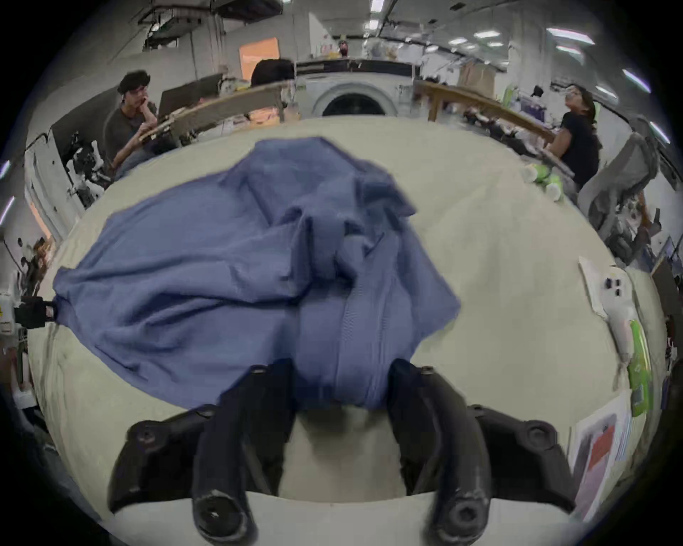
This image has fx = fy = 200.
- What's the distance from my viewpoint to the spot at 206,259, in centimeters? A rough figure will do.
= 13
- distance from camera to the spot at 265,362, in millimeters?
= 99
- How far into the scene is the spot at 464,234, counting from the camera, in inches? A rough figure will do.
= 7
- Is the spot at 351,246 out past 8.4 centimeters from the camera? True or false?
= true
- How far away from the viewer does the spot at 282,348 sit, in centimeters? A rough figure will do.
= 11
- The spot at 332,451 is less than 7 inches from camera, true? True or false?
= true
